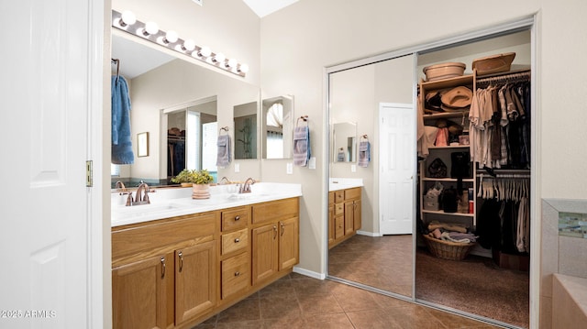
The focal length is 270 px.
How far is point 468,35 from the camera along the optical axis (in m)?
1.99

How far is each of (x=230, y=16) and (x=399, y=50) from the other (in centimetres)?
174

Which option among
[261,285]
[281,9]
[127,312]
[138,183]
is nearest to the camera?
[127,312]

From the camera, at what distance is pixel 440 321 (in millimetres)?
1967

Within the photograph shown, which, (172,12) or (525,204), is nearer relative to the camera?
(172,12)

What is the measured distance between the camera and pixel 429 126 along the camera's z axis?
3469 mm

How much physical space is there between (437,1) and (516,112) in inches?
56.2

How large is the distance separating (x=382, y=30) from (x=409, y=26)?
22 centimetres

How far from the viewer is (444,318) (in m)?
2.00

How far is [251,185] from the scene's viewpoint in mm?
2990

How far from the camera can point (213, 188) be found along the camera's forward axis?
2660mm

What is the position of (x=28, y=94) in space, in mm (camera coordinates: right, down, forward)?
(-772, -203, 777)

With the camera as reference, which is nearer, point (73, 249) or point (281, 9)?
point (73, 249)

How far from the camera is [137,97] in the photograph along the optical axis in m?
2.03

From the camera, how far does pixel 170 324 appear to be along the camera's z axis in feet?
5.40

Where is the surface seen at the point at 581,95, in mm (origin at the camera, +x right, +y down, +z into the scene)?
(1708, -409, 1583)

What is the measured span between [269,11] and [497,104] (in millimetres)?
2638

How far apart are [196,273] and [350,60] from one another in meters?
2.23

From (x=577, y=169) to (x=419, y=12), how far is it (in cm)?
153

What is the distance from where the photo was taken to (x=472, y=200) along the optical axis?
10.4 feet

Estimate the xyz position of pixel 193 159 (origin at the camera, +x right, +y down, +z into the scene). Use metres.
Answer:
(-0.92, -0.04, 2.44)

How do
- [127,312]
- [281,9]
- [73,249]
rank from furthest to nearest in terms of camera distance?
[281,9] → [127,312] → [73,249]
